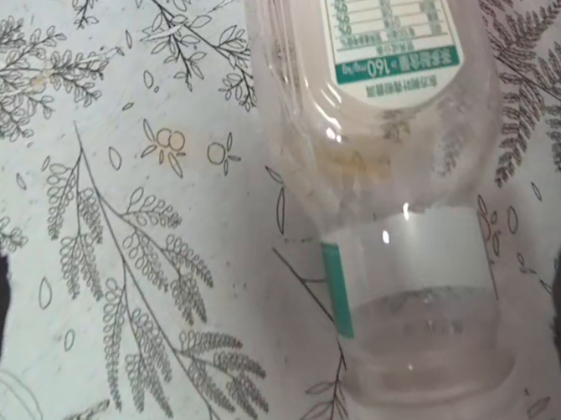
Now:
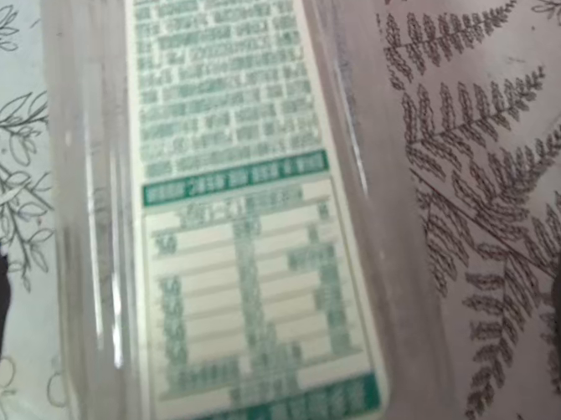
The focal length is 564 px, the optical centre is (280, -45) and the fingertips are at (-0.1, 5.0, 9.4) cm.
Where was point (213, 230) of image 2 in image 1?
out of view
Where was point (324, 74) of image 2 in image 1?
out of view
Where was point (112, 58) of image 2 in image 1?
out of view
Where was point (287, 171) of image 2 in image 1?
out of view
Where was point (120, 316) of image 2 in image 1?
[310, 11]
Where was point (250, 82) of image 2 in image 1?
out of view
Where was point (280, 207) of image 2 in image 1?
out of view
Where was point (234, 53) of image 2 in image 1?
out of view
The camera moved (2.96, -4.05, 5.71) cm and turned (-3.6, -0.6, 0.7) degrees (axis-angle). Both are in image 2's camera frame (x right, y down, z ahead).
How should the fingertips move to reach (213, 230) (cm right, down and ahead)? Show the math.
Match in image 1: out of view, so can't triangulate
Estimated depth ≈ 7.7 cm
Right of the camera ≈ -0.9 cm
Down from the camera ≈ 3.5 cm
From the fingertips = (right, down, depth) - fingertips = (-0.9, 3.5, 7.7) - (-0.1, 5.0, 9.4) = (-0.8, -1.5, -1.7) cm
Between the fingers? no
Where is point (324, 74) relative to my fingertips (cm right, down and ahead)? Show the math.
Match in image 1: out of view, so can't triangulate
Estimated depth ≈ 8.5 cm
Right of the camera = (x - centre x) · depth / focal length = (324 - 280) · 8.5 / 564 = 0.7 cm
Down from the camera = (y - centre y) · depth / focal length = (74 - (-45)) · 8.5 / 564 = 1.8 cm
From the fingertips = (right, down, depth) - fingertips = (0.7, 1.8, 8.5) - (-0.1, 5.0, 9.4) = (0.8, -3.2, -0.9) cm
Between the fingers? no
